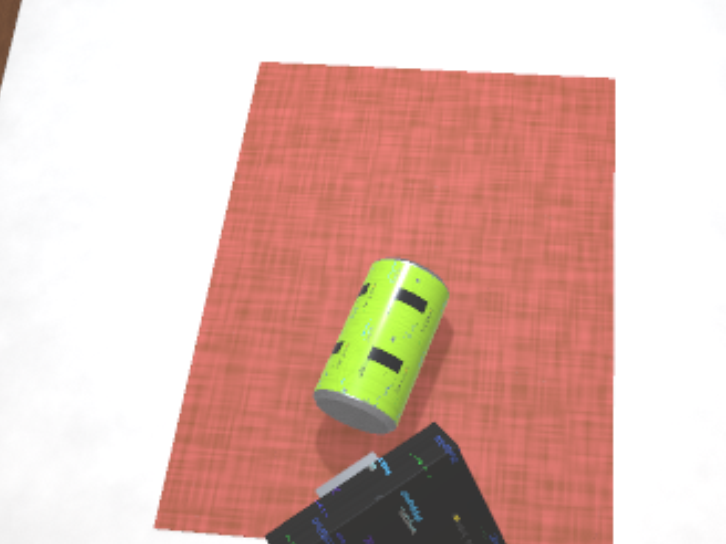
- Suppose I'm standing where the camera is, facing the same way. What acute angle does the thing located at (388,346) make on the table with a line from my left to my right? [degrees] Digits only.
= 67
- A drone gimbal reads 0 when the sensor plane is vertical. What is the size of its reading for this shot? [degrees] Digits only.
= 61
